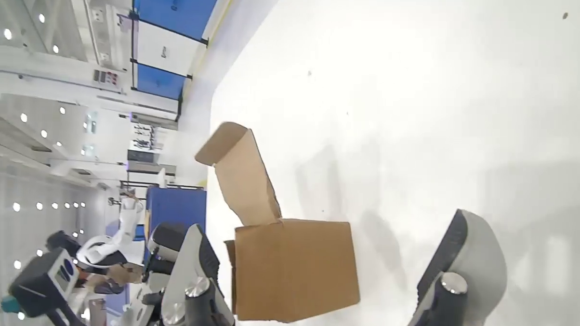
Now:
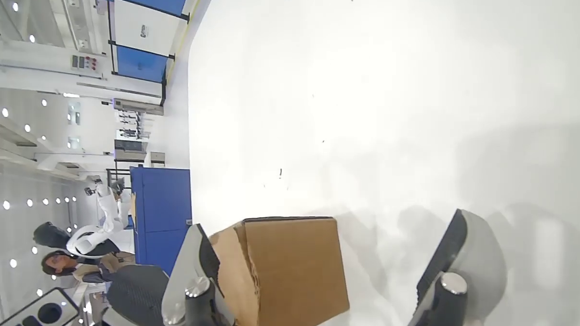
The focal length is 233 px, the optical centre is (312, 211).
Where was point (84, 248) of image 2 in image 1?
[93, 258]
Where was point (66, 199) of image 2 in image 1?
[75, 204]
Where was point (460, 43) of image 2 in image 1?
[413, 170]
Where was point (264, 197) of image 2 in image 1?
hidden
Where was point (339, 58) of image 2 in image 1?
[337, 152]
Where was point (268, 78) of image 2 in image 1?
[283, 146]
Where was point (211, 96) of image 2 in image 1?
hidden
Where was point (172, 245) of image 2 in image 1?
hidden
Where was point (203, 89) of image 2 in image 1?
hidden
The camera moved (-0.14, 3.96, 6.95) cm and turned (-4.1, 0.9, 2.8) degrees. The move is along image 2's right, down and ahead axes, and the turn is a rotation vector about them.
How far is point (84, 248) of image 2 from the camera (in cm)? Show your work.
Same point in image 1: (93, 258)
Lens distortion: too large to triangulate
Estimated depth ≈ 149.3 cm
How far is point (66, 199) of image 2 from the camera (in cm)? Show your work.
Same point in image 1: (75, 204)
Lens distortion: too large to triangulate
Estimated depth ≈ 449.4 cm
